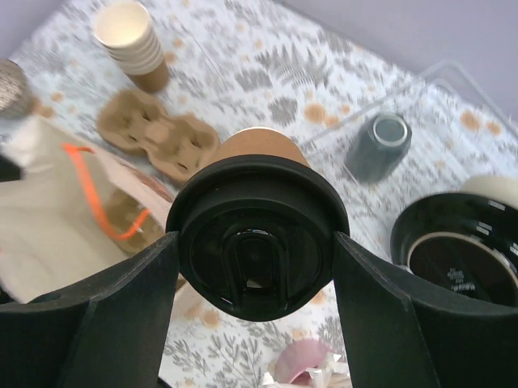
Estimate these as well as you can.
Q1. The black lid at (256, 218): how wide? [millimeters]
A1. 77

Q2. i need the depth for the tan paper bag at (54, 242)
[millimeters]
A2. 340

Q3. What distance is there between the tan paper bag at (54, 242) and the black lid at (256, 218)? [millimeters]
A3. 305

